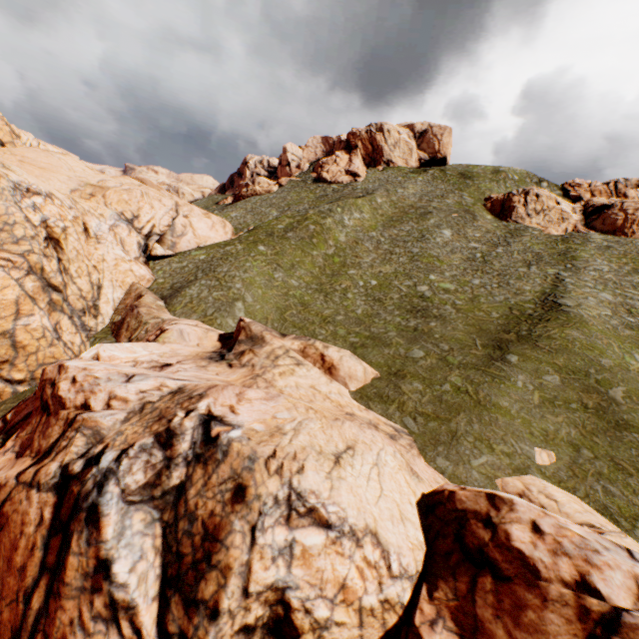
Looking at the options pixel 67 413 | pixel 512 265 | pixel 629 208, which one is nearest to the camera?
pixel 67 413

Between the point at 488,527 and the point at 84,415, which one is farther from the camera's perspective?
the point at 84,415

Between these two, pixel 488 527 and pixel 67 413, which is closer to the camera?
pixel 488 527

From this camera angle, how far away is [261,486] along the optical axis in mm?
9164

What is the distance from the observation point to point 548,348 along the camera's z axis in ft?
77.2

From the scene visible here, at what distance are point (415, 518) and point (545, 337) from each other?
20.7 metres

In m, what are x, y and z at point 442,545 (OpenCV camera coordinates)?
(3.82, 7.01, 9.90)

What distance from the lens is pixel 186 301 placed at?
1186 inches

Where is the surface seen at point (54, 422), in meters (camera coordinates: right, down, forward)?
(-10.58, 4.12, 12.75)

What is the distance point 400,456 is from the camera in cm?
1314

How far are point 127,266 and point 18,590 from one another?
28.2 meters

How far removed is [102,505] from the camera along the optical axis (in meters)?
9.21

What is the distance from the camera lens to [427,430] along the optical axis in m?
17.7

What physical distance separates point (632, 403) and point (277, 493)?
2187 centimetres

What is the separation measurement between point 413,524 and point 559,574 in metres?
3.83

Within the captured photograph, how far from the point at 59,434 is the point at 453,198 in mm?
68688

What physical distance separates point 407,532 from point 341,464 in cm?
287

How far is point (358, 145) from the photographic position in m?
79.1

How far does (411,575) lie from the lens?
9.41m

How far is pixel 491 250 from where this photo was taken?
4388cm

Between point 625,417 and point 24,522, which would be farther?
point 625,417

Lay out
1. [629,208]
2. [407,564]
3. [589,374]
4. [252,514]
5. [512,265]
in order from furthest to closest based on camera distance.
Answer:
[629,208] → [512,265] → [589,374] → [407,564] → [252,514]

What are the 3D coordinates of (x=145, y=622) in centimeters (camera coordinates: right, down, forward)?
(-435, 757, 798)
